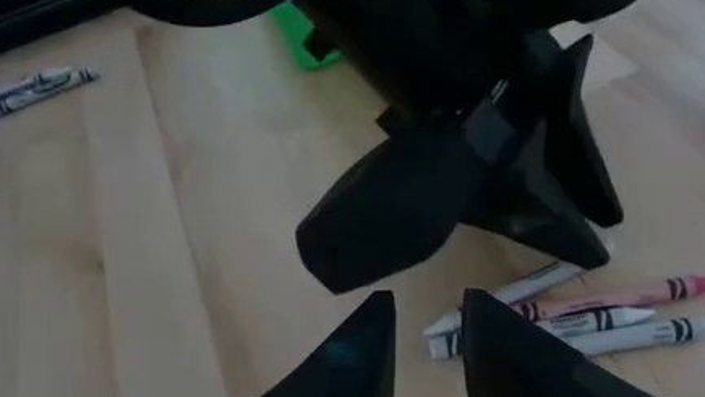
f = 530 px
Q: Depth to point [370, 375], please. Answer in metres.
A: 0.07 m
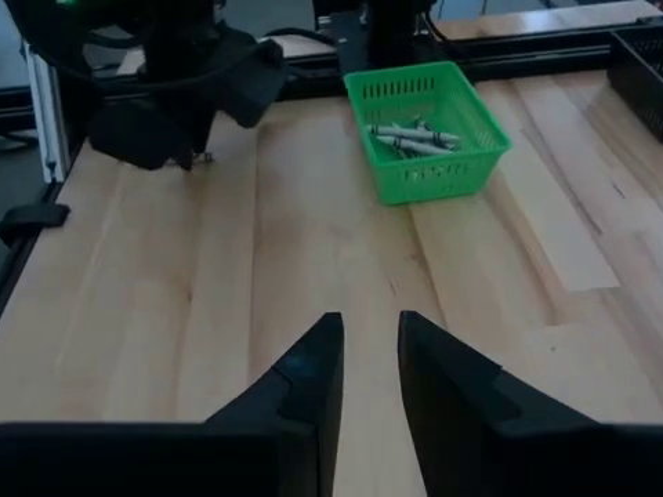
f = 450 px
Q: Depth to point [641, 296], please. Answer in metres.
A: 0.32 m
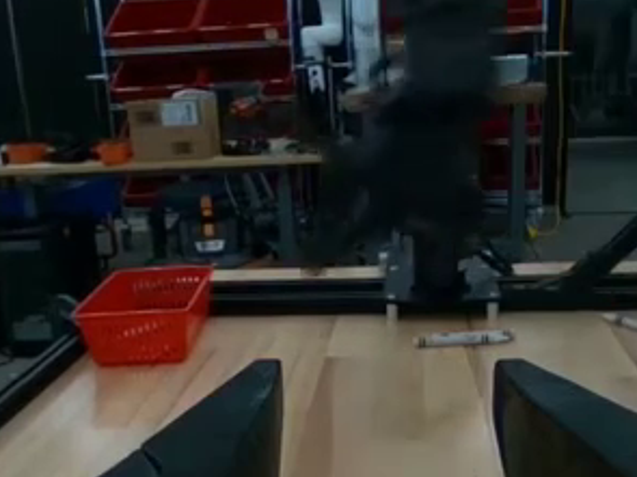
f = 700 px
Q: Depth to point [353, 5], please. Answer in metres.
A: 2.35 m
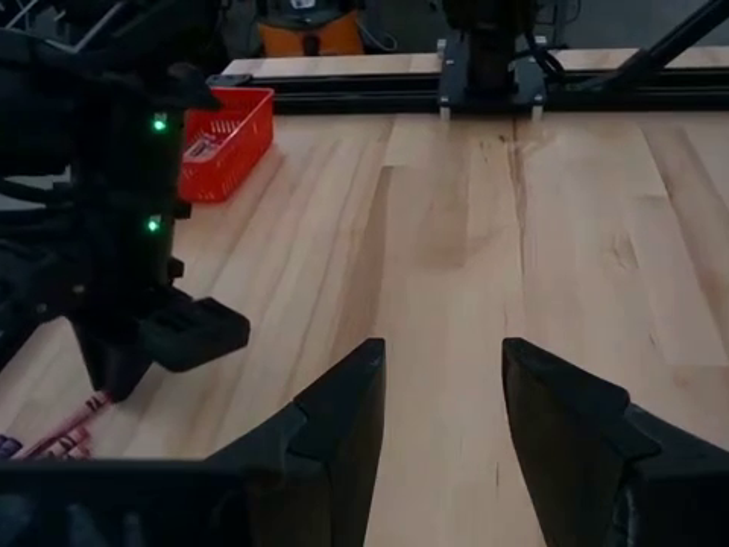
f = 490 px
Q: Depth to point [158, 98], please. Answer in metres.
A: 0.27 m
